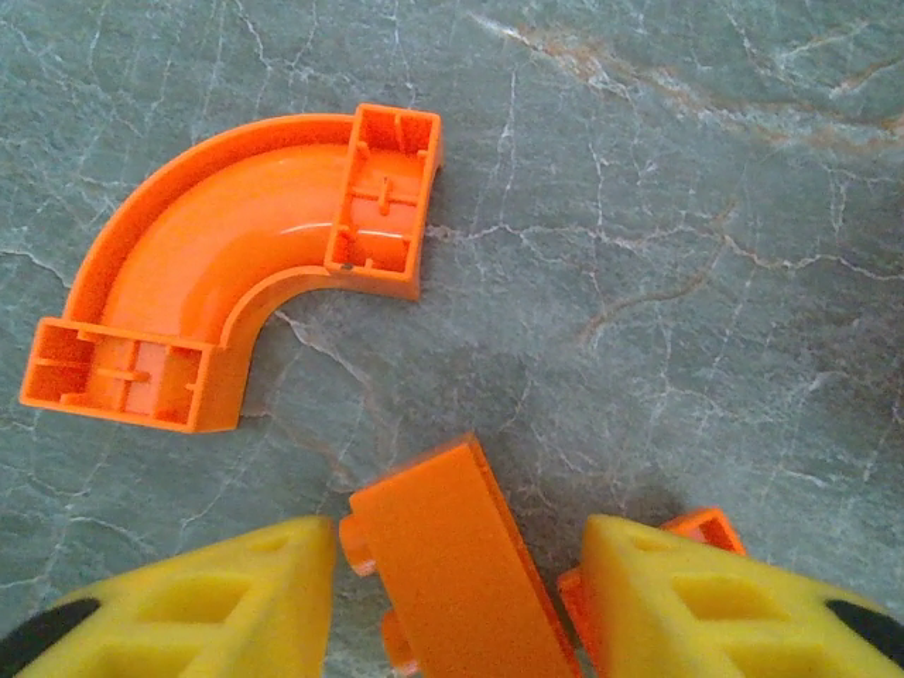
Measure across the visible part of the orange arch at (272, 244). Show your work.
Physical span ≈ 8.5 cm
Endpoints: (42, 407), (441, 126)
Span in pixels = sqrt((441 - 42)^2 + (407 - 126)^2) = 488 px
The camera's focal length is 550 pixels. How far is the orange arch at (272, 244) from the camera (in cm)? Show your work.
Depth = focal length * physical span / span in pixels = 550 * 8.5 / 488 = 9.6 cm
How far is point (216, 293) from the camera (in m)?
0.10
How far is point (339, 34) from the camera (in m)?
0.12
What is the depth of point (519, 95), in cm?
12.0
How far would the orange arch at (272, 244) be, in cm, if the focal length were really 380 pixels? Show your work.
Depth = focal length * physical span / span in pixels = 380 * 8.5 / 488 = 6.6 cm
